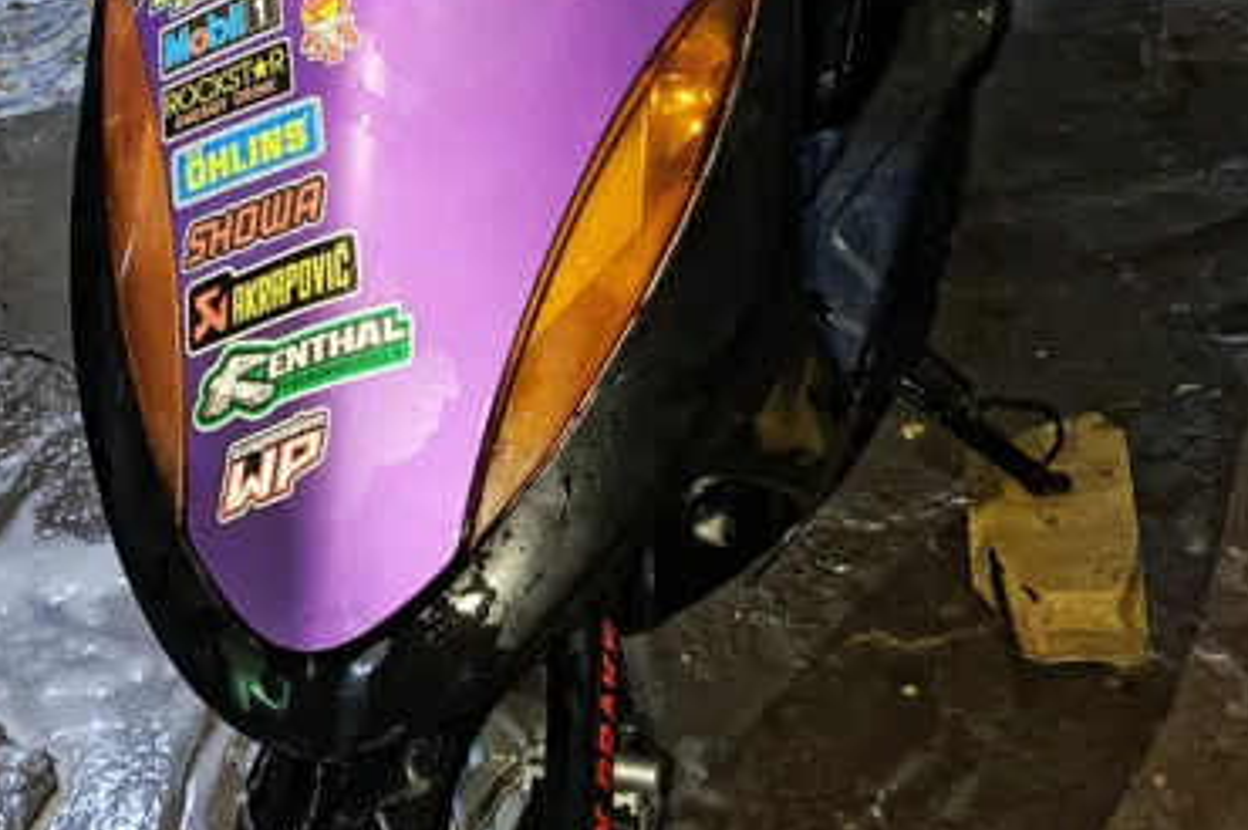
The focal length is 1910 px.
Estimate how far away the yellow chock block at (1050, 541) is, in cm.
146.4
